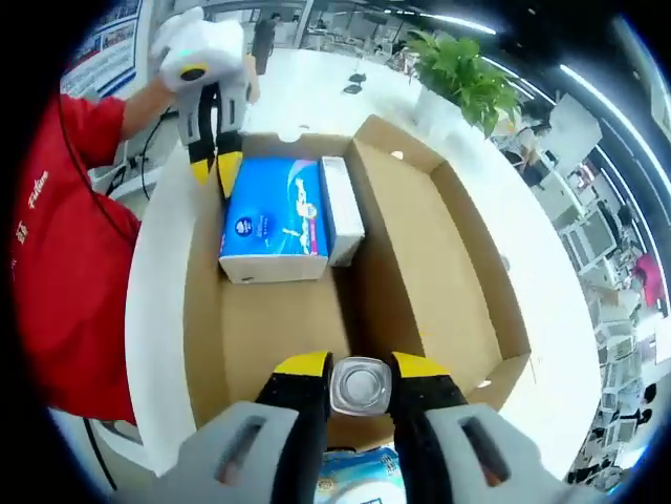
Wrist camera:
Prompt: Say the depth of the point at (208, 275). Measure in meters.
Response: 0.160 m

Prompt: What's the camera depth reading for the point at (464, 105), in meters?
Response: 0.421 m

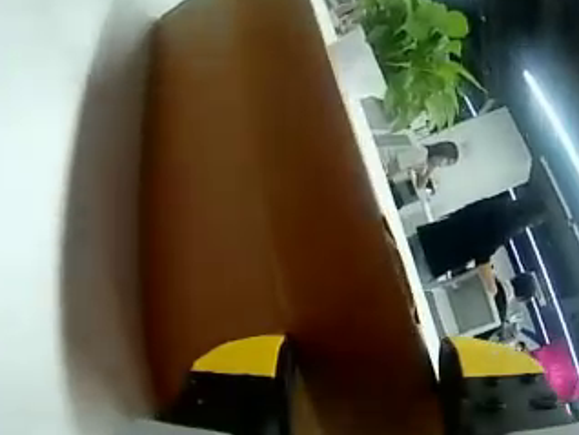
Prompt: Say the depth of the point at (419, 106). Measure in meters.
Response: 0.761 m

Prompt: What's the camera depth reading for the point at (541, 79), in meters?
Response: 3.230 m

